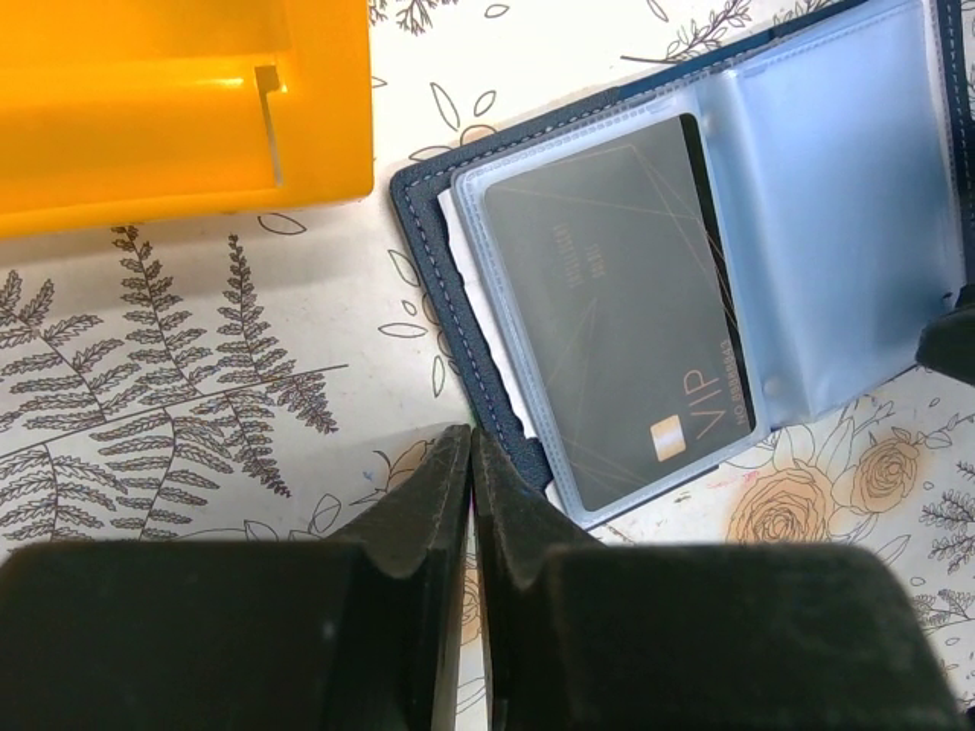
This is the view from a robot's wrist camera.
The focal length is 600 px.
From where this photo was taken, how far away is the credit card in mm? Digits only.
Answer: 136
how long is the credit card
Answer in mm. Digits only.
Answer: 84
